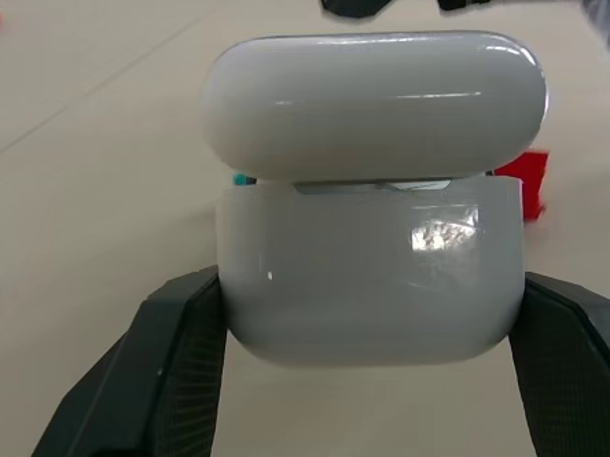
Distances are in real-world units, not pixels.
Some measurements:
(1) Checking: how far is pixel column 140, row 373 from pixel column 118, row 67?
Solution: roughly 18.2 in
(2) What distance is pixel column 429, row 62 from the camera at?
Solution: Roughly 3.0 in.
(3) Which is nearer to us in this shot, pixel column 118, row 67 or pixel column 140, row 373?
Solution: Pretty sure it's pixel column 140, row 373.
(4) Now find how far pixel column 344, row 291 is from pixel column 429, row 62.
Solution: Looks like 1.4 in.
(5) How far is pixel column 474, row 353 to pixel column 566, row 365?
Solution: About 0.7 in apart.
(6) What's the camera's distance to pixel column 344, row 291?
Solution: Its depth is about 3.3 in.
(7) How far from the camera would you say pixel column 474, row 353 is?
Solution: About 3.4 in.
